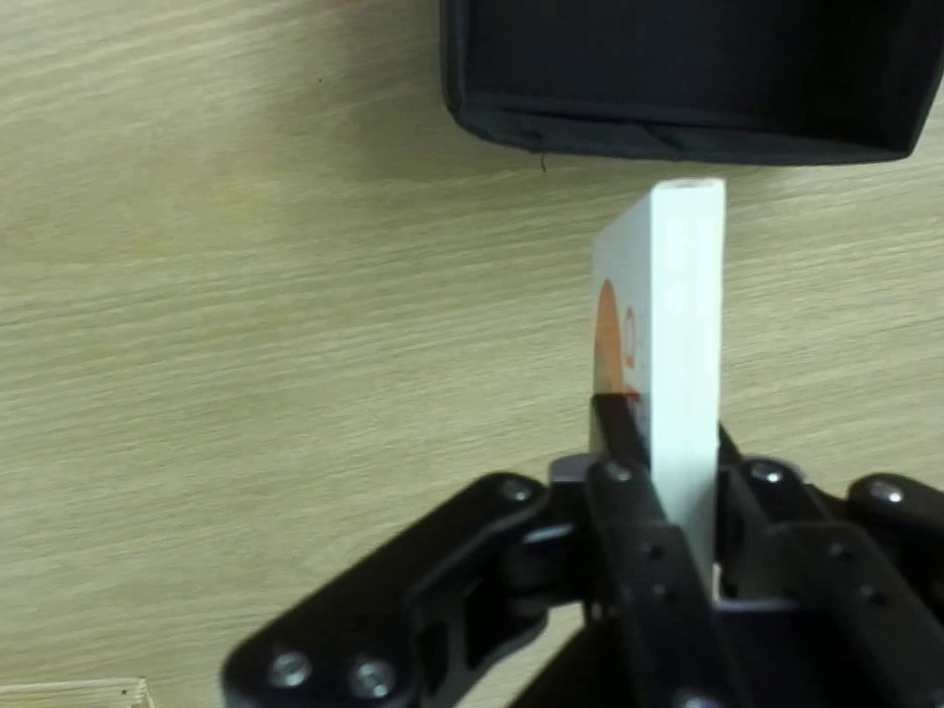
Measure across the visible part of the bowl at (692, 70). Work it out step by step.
Real span ~ 17.4 cm
Edge pixels: (442, 83), (940, 83)
Span in pixels = 940 - 442 = 498 px
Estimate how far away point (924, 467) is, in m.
0.394
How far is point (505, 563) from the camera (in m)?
0.115
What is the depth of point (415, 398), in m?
0.344
